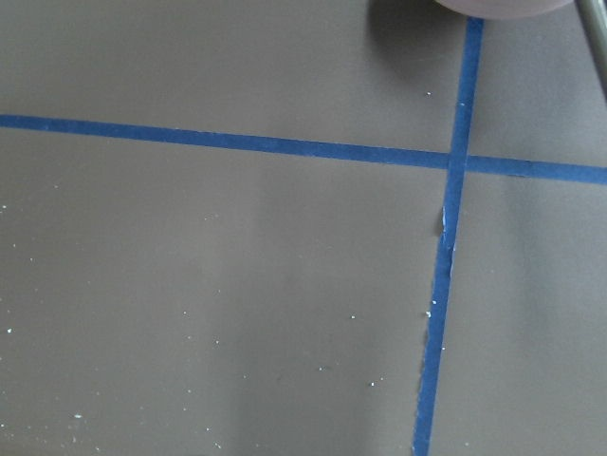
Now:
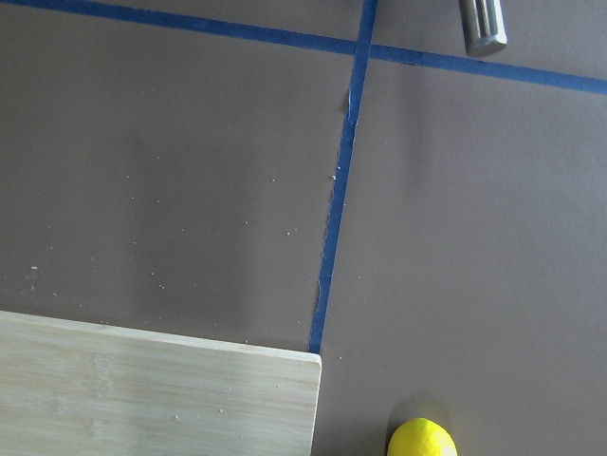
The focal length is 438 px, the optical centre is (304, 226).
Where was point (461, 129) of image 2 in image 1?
[592, 253]
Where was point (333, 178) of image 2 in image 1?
[427, 314]
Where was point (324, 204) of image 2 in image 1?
[418, 348]
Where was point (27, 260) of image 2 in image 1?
[73, 407]
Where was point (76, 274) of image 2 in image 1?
[124, 425]
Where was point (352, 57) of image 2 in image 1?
[445, 171]
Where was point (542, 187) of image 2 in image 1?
out of view
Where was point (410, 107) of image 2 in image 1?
[522, 228]
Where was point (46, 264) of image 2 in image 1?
[93, 412]
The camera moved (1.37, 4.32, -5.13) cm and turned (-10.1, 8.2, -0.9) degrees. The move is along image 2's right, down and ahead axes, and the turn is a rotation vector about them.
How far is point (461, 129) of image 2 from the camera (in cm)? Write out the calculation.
Match in image 1: (592, 253)
Lens distortion: small
Corrected for the turn = (592, 253) rotated by (10.1, -8.2, 0.9) degrees = (510, 180)
Parallax in y = 180 - 129 = 51 px
Pixels from centre = 180 - 226 = -46 px
Depth = (focal length * move down - pixels from centre * move ahead) / parallax = (438 * 4.32 - (-46) * (-5.13)) / 51 = (1892.16 - 235.98) / 51 = 1656.18 / 51 = 32.5 cm
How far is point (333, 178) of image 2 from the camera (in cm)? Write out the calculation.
Match in image 1: (427, 314)
Lens distortion: small
Corrected for the turn = (427, 314) rotated by (10.1, -8.2, 0.9) degrees = (359, 235)
Parallax in y = 235 - 178 = 57 px
Pixels from centre = 235 - 226 = 9 px
Depth = (focal length * move down - pixels from centre * move ahead) / parallax = (438 * 4.32 - 9 * (-5.13)) / 57 = (1892.16 - (-46.17)) / 57 = 1938.33 / 57 = 34.0 cm
